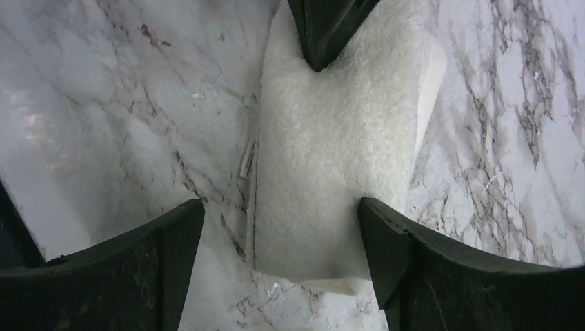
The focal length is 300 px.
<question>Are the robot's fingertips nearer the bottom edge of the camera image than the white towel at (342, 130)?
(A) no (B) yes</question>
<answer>B</answer>
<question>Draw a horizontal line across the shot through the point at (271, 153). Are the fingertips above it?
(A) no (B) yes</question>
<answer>A</answer>
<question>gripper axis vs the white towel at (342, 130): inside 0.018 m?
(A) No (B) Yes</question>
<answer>A</answer>
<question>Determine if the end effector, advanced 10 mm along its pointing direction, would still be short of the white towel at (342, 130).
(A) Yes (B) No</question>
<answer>A</answer>
